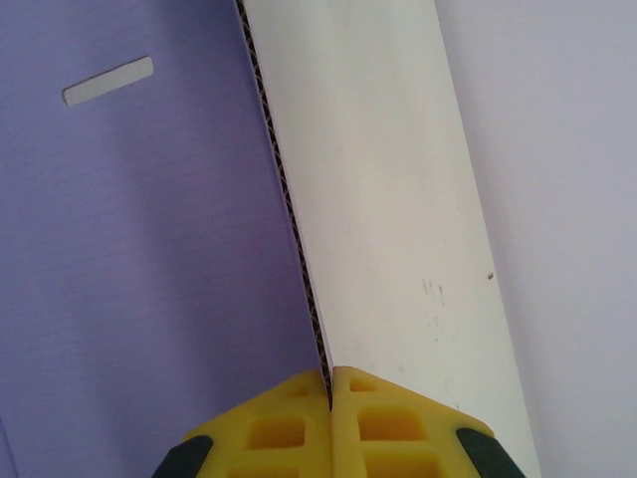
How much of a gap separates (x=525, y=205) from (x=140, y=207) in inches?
15.94

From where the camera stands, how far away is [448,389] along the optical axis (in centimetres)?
38.9

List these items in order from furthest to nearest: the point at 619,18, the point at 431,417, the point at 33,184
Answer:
the point at 619,18 → the point at 33,184 → the point at 431,417

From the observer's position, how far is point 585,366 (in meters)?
0.436

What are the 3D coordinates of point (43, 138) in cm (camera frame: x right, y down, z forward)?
(-13.5, -4.8, 18.7)

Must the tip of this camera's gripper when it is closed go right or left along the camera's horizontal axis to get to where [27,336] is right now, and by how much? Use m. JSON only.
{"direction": "left", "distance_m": 0.134}

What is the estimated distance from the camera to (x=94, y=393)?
184mm

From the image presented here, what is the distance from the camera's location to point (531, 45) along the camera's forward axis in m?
0.397

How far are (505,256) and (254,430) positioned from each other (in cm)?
46.6

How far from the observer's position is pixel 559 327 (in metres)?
0.445

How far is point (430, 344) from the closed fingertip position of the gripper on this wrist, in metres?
0.308

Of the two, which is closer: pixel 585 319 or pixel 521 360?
pixel 585 319

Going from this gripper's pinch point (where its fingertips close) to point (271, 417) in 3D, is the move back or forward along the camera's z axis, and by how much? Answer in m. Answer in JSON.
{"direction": "back", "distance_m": 0.022}

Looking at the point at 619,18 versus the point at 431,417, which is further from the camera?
the point at 619,18

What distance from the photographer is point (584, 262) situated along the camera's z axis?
0.411 meters

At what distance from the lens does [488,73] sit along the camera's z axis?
0.434 metres

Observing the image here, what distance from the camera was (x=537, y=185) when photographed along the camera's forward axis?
425 millimetres

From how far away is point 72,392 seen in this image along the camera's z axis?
0.180 m

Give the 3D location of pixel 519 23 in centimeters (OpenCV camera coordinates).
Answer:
(20.7, -22.4, 40.1)

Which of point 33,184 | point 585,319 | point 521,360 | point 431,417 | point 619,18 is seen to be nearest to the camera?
point 431,417

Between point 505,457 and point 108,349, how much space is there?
19.0cm

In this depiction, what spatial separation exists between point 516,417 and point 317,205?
16.02 inches

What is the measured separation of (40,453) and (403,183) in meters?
0.320

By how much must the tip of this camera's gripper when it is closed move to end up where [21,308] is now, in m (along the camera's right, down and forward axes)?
(-0.137, -0.004, 0.081)

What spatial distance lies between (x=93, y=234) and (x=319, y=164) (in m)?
0.162

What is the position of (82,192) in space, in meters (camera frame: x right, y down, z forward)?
(-0.121, -0.023, 0.195)

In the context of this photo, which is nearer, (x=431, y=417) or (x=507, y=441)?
(x=431, y=417)
